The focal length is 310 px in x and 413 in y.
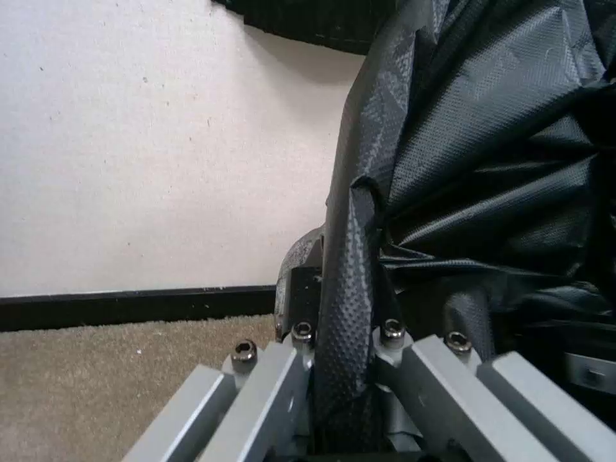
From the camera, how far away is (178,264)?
0.53 m

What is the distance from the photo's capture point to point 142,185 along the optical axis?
45.2cm

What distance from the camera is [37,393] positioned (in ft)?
1.50

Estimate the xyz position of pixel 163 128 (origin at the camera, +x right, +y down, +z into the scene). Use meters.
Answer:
(-0.195, -0.110, 0.421)

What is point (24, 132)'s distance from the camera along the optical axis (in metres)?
0.39

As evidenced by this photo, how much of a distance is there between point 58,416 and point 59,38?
1.248 ft

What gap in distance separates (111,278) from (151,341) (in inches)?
4.08

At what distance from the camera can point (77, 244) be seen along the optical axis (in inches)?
18.58

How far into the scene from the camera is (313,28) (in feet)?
1.21

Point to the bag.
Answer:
(346, 308)

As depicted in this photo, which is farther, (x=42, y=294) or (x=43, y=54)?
(x=42, y=294)

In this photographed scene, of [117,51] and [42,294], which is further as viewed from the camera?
[42,294]

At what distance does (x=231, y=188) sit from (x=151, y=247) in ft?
0.50

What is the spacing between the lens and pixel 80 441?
42.8 centimetres

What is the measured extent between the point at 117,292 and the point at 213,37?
359 mm

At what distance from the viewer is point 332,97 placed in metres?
0.45

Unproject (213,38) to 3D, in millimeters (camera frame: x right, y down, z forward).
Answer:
(-116, -183, 384)
